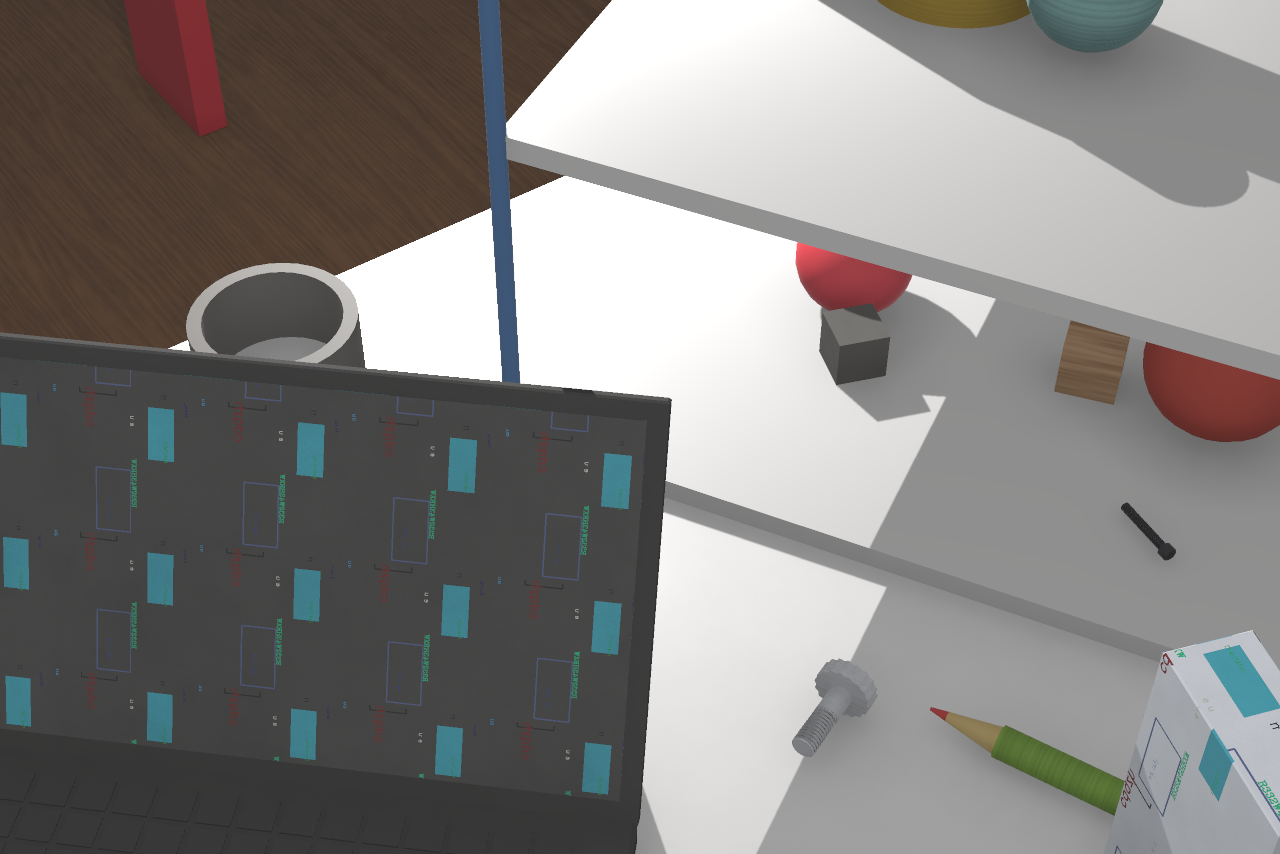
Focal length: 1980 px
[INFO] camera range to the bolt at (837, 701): 91.7 centimeters
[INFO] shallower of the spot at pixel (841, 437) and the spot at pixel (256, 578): The spot at pixel (256, 578)
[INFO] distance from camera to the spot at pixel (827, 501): 101.8 centimeters
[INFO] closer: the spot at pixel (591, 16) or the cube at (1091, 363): The cube at (1091, 363)
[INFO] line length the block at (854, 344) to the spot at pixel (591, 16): 201.6 centimeters
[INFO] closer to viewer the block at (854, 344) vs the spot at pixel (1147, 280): The spot at pixel (1147, 280)
